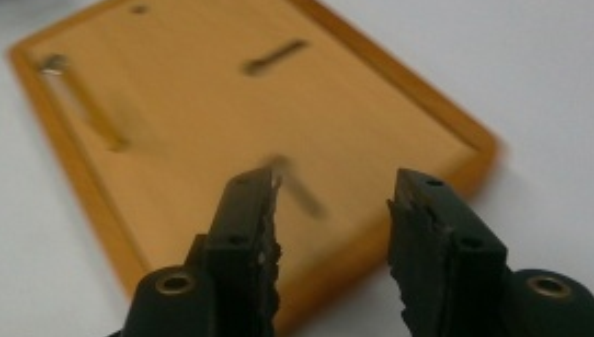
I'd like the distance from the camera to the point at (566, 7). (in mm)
The camera is 218 mm from the point at (566, 7).
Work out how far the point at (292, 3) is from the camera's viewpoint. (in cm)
Somewhere near 22.1 cm.
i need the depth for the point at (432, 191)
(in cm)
Somewhere near 9.1 cm.
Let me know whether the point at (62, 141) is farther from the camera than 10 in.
No
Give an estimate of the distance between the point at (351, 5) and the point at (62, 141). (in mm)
It's about 145 mm.
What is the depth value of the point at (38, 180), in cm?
Roughly 18.7 cm.
